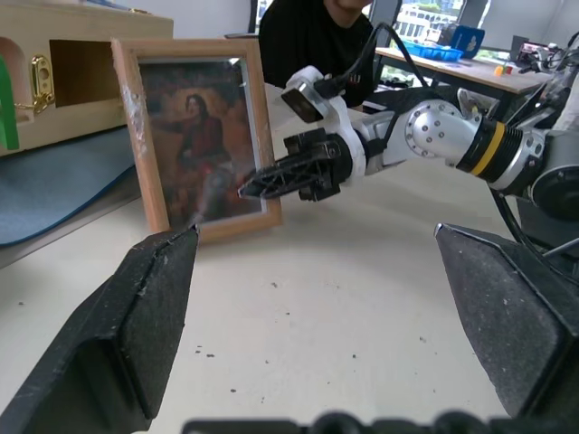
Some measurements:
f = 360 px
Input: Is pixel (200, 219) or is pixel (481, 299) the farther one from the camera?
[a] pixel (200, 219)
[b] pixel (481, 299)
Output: [a]
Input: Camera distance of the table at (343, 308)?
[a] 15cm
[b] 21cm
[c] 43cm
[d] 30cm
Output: [d]
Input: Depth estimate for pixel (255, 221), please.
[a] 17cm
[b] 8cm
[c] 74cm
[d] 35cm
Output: [d]
